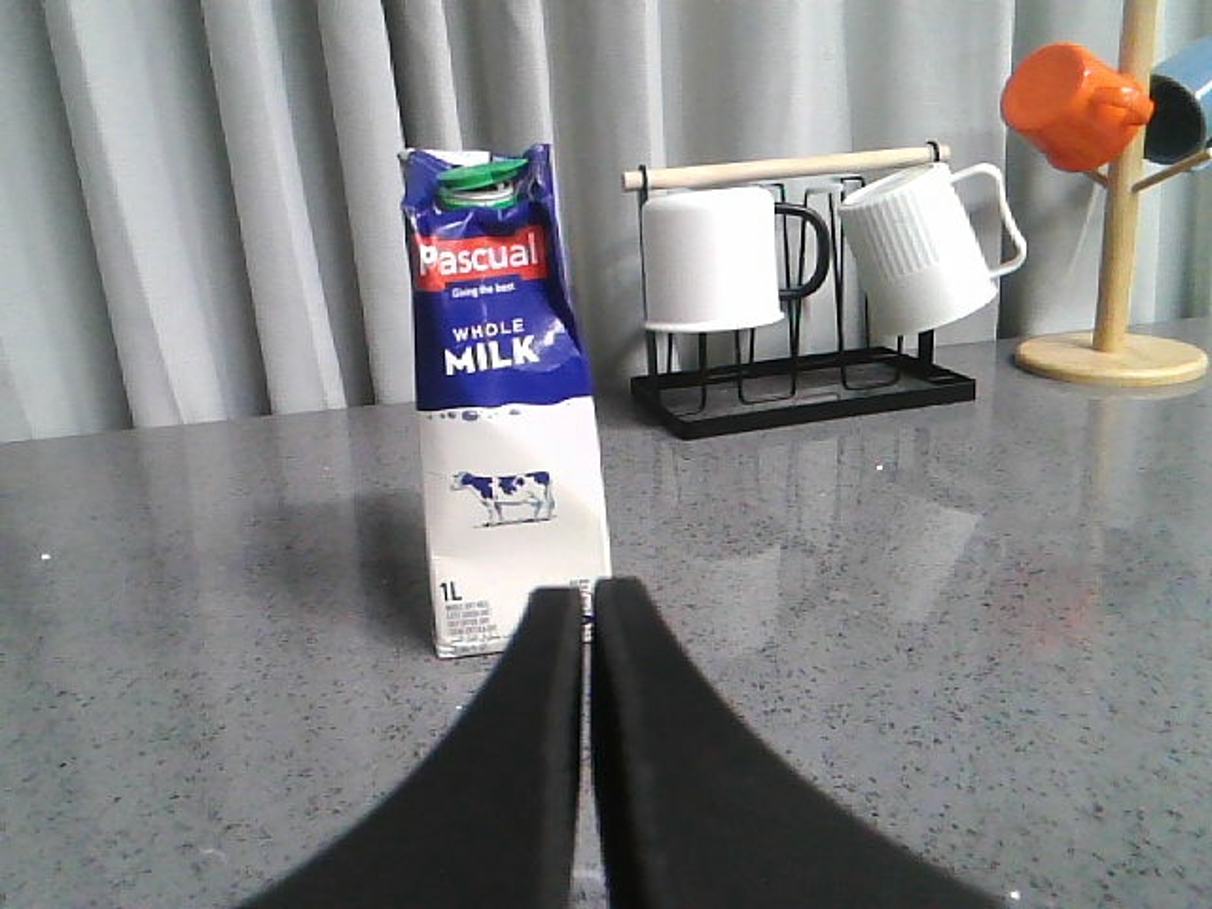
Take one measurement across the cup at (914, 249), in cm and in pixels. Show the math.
Actual size ≈ 10.7 cm
Opposite edges: (857, 265), (1016, 223)
Size in pixels = √((1016 − 857)² + (265 − 223)²) = 164 px
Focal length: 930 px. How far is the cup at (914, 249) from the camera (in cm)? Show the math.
Depth = focal length × actual size / size in pixels = 930 × 10.7 / 164 = 60.7 cm
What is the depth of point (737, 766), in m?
0.075
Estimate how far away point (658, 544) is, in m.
0.474
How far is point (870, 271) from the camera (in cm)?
64.3
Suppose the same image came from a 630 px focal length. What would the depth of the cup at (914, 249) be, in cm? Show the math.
Depth = focal length × actual size / size in pixels = 630 × 10.7 / 164 = 41.1 cm
